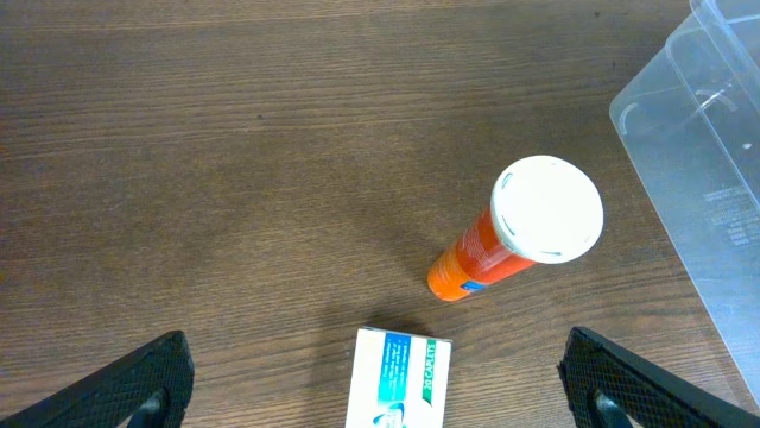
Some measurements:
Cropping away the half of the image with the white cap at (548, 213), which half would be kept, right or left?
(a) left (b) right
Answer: a
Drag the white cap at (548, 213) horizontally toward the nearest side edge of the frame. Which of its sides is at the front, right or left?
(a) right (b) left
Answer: a
